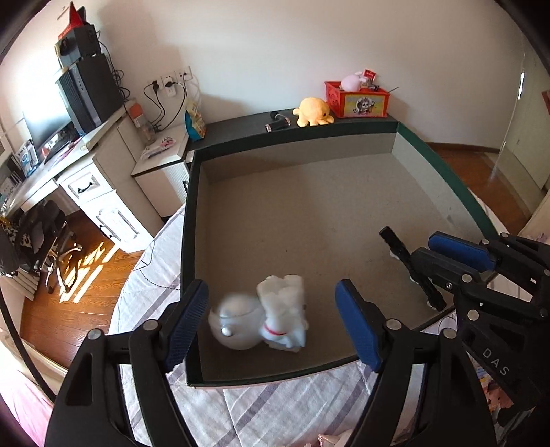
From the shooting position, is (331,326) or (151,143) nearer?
(331,326)

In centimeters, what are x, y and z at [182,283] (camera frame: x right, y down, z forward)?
(-6.0, 3.9, 13.1)

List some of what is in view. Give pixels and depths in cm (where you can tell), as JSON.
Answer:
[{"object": "clip", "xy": [409, 261]}, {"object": "yellow plush", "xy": [313, 110], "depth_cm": 87.2}, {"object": "red box", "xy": [357, 99], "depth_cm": 90.2}, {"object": "white desk", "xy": [89, 178]}, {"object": "white figurine", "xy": [261, 319], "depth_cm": 12.4}]

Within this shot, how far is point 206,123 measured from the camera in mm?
1112

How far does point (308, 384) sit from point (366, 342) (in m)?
0.094

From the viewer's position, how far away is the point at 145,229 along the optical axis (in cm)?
97.3

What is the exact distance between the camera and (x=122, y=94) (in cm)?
81.6

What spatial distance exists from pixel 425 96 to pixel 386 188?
5.217 ft

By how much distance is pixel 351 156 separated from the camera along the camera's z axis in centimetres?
27.0

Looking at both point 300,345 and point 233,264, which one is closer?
point 300,345

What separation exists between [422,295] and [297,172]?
201 millimetres

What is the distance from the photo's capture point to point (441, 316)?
0.317 feet

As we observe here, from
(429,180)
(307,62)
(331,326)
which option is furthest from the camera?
(307,62)

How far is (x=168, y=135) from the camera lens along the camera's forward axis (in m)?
0.996

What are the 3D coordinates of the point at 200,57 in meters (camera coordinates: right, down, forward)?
(-0.363, -0.877, 0.799)

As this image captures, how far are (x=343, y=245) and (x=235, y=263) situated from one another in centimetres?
10.3

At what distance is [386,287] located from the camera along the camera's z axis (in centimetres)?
16.1

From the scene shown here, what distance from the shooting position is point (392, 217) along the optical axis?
0.205 meters
